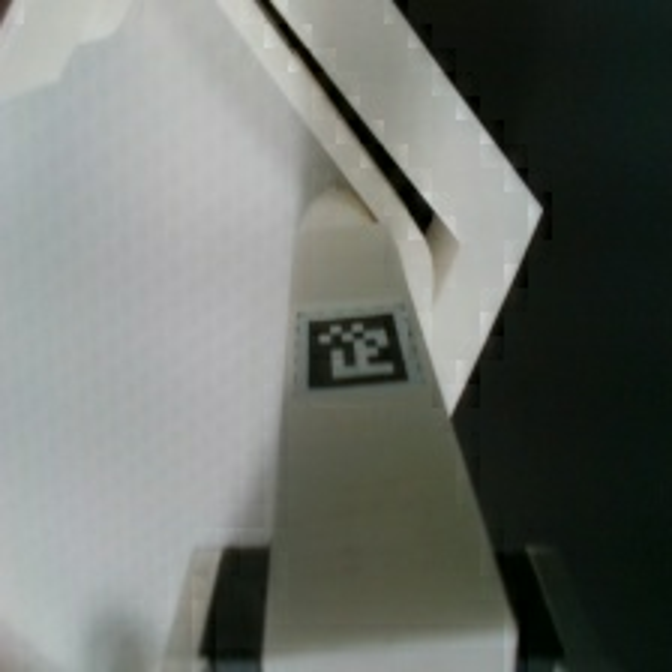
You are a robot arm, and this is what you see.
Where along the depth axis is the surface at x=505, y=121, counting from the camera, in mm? approx. 179 millimetres
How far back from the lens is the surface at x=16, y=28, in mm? approx. 102 millimetres
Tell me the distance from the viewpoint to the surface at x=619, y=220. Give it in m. approx. 0.191 metres
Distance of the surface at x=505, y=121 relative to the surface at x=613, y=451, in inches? approx. 4.0 inches
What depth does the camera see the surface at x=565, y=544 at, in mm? approx. 221 millimetres
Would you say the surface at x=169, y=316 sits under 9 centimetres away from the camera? no
